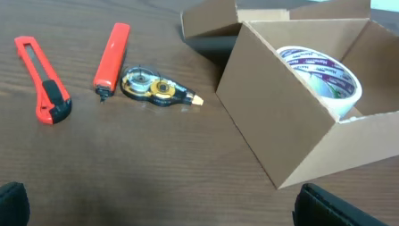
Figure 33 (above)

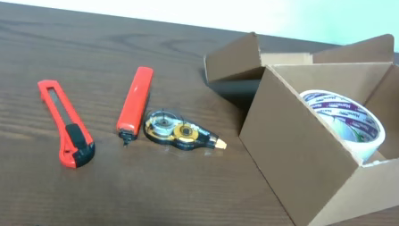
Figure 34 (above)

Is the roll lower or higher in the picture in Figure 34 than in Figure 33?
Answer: lower
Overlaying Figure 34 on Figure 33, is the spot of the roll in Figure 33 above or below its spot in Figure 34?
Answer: above
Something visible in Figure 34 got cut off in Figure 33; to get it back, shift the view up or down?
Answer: up
